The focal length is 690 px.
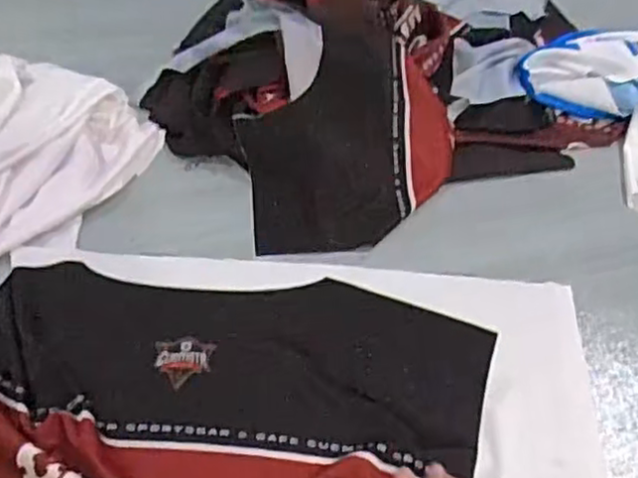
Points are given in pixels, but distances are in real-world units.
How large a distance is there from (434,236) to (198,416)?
0.841 feet

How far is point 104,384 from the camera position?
18.68 inches

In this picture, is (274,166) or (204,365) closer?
(204,365)

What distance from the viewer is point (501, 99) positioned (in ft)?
2.39

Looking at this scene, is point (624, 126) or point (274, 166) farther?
point (624, 126)

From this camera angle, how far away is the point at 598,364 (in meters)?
0.51

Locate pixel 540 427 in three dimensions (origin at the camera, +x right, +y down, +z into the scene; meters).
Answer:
(0.152, 0.130, 0.460)

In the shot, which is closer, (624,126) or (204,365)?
(204,365)

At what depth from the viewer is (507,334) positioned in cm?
52.1

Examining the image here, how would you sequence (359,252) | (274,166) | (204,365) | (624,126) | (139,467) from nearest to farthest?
(139,467)
(204,365)
(359,252)
(274,166)
(624,126)

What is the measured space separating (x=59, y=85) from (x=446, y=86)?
38.6 cm

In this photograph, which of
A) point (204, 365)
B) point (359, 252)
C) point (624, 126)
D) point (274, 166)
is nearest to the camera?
point (204, 365)

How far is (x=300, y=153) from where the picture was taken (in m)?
0.64

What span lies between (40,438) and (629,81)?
2.320 feet

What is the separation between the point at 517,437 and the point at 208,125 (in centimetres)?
39.5

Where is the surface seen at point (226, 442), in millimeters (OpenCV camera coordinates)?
(-61, 135, 455)

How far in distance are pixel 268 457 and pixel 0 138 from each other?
385 millimetres

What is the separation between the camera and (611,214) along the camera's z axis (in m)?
0.63

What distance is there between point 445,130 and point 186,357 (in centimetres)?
33.1

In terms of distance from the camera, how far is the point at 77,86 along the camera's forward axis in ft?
2.20

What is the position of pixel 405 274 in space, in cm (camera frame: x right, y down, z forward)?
(7.1, 2.9, 55.9)

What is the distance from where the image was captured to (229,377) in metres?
0.49

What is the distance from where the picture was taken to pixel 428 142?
64.9cm
